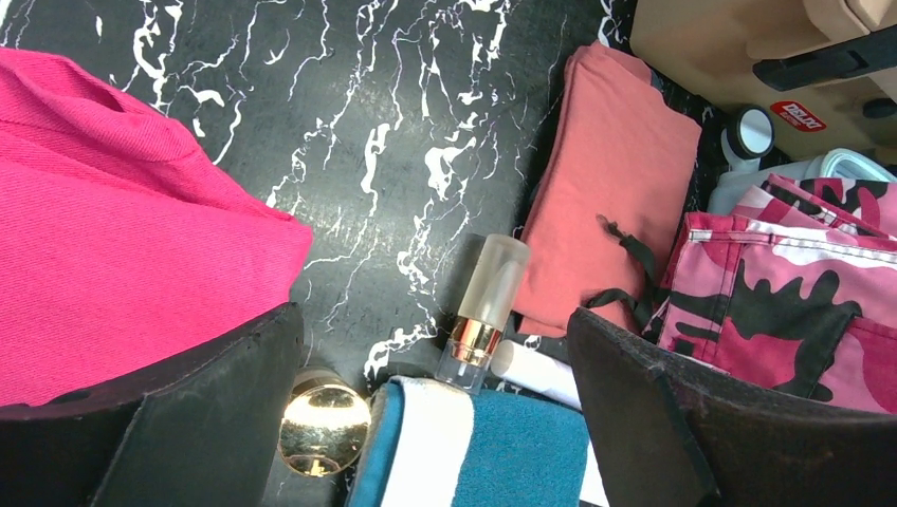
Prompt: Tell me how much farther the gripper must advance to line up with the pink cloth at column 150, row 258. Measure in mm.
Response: 67 millimetres.

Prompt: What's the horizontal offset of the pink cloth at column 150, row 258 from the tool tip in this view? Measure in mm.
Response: Left by 147 millimetres.

